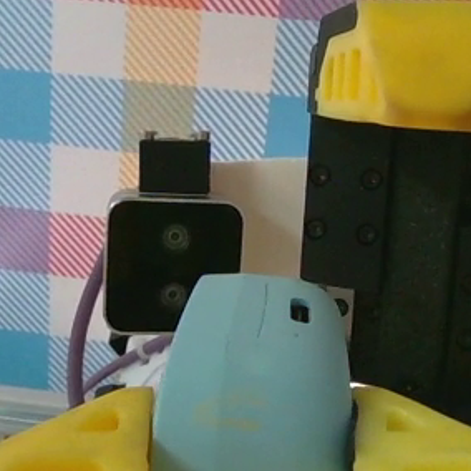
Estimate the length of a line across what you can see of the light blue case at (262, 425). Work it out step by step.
Real span: about 2.4 cm
Opposite edges: (155, 425), (352, 425)
Apparent span = 352 - 155 = 197 px
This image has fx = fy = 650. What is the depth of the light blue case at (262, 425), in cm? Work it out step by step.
Depth = focal length * real span / apparent span = 650 * 2.4 / 197 = 7.9 cm
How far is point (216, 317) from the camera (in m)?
0.093
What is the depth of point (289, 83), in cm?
75.7
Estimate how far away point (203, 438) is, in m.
0.074
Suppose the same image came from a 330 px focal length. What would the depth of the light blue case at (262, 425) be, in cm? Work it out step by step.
Depth = focal length * real span / apparent span = 330 * 2.4 / 197 = 4.0 cm
